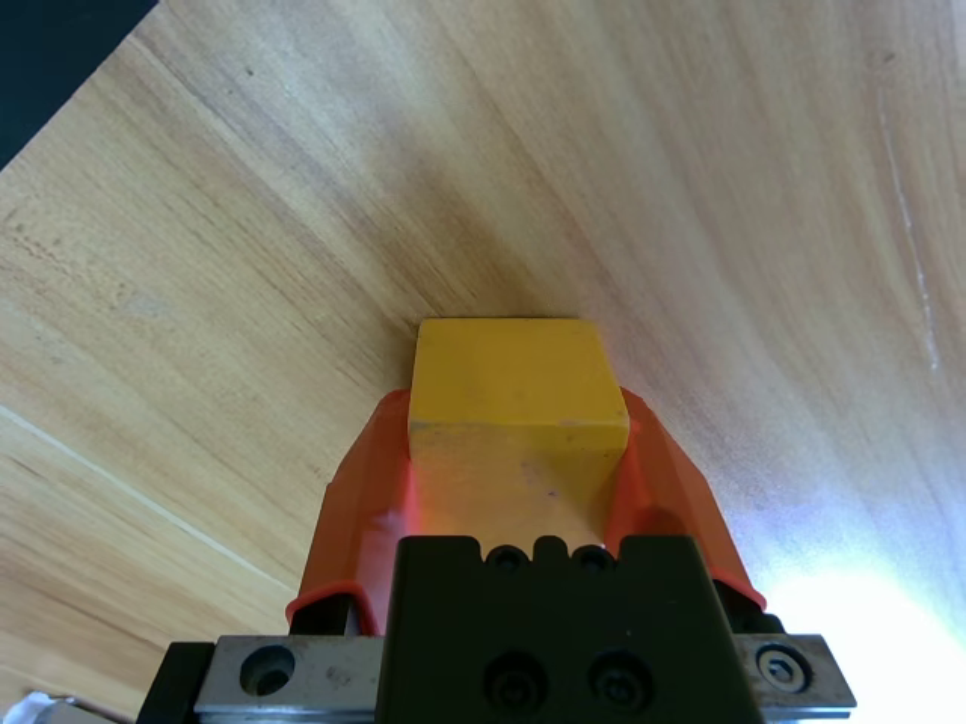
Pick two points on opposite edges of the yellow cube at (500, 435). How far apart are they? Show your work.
Physical span: about 4.1 cm
Opposite edges: (409, 435), (627, 435)
Span in pixels = 627 - 409 = 218 px
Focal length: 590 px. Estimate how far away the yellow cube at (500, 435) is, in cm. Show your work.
Depth = focal length * physical span / span in pixels = 590 * 4.1 / 218 = 11.1 cm
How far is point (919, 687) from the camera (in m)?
0.256
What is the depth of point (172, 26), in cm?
10.2
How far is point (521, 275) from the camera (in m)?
0.132
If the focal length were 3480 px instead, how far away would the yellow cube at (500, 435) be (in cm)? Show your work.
Depth = focal length * physical span / span in pixels = 3480 * 4.1 / 218 = 65.4 cm
